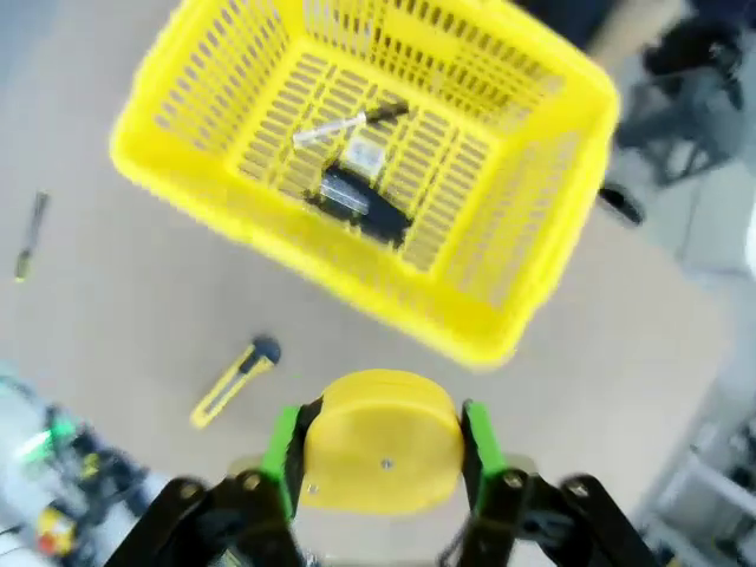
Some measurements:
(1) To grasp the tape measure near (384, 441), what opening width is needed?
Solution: 1.9 inches.
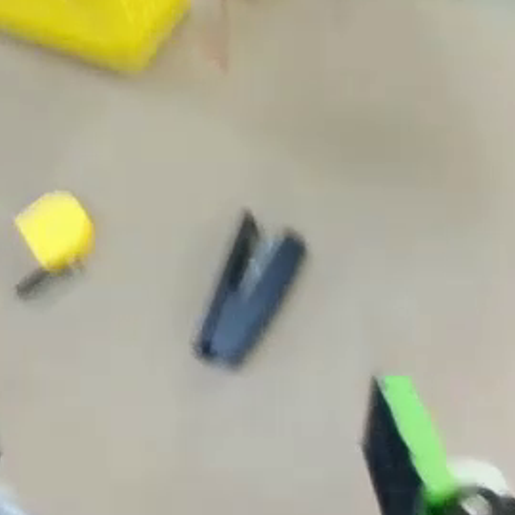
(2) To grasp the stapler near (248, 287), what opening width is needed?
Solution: 1.9 inches.
